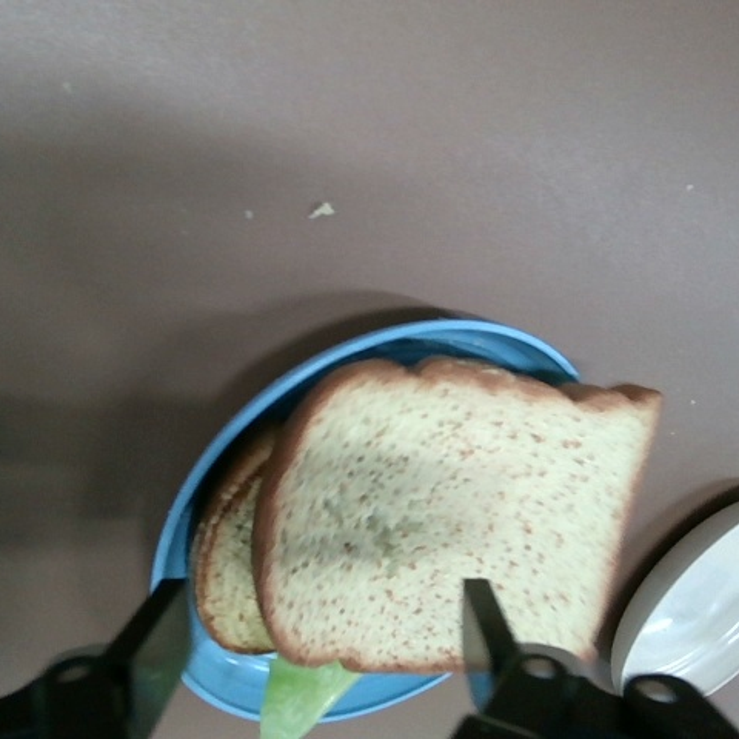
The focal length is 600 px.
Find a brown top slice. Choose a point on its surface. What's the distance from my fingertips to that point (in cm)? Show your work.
Where the fingertips would meet: at (326, 601), depth ≈ 16.4 cm
Brown top slice: at (459, 516), depth ≈ 21.6 cm
Forward = object depth − fingertip depth = 21.6 − 16.4 = 5.2 cm
Right of the fingertips ≈ 4.5 cm
Down from the fingertips ≈ -1.1 cm
Distance = √(forward² + right² + down²) = √(5.2² + 4.5² + (-1.1)²) = 7.0 cm
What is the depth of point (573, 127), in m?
0.225
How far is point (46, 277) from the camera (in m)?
0.173
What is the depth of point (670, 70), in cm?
23.3
